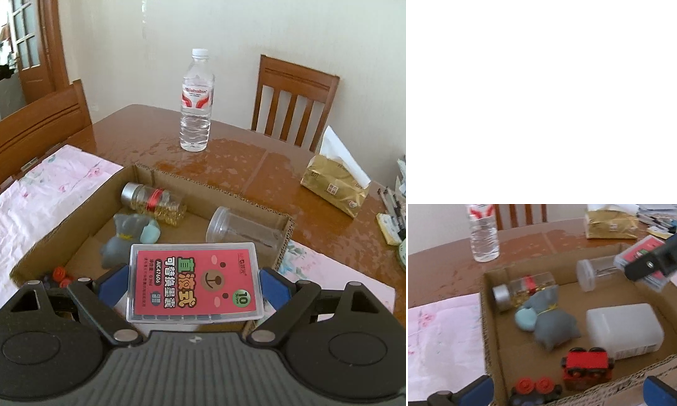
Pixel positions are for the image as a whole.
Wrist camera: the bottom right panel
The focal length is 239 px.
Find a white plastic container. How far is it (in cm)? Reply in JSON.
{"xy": [624, 331], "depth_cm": 26.5}
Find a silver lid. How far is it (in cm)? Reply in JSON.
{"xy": [502, 297], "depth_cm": 32.9}
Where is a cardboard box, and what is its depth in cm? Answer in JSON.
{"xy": [667, 366], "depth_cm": 21.0}
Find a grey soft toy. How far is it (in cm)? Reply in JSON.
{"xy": [554, 323], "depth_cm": 28.2}
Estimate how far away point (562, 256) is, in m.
0.375
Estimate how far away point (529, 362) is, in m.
0.289
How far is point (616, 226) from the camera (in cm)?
54.4
